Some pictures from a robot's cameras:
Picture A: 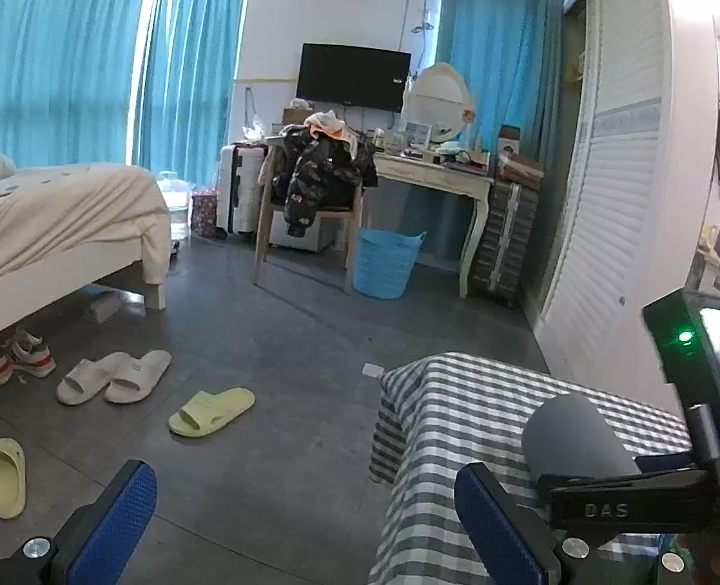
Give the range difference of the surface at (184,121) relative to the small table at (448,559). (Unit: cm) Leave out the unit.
269
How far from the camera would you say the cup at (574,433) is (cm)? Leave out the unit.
23
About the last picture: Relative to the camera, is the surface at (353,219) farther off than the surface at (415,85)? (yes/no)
no
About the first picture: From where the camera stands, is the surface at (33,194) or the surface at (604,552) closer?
surface at (604,552)
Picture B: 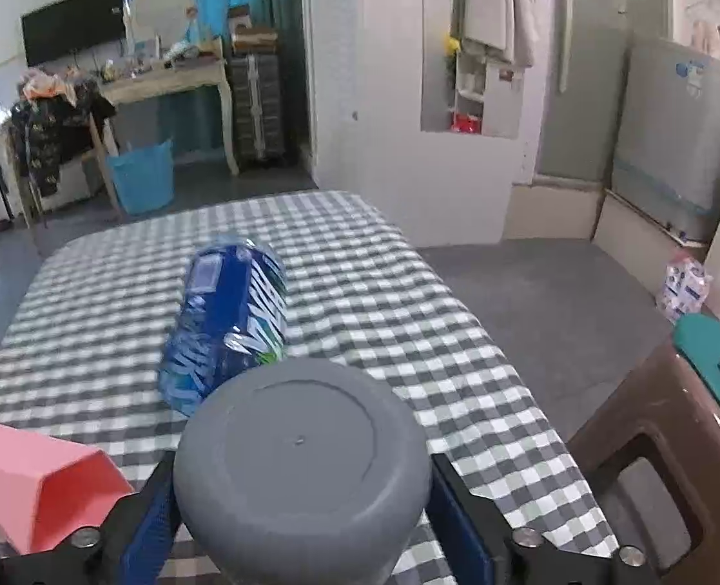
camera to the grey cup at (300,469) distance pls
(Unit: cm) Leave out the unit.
8
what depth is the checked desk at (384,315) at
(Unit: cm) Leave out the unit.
29
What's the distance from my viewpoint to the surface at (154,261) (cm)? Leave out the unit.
35
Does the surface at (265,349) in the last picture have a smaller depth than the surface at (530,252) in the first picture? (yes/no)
yes
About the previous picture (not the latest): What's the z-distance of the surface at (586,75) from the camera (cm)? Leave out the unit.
170
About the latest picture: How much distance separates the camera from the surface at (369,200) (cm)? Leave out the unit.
132
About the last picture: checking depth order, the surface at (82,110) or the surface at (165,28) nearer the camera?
surface at (82,110)
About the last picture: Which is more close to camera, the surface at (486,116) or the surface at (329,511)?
surface at (329,511)
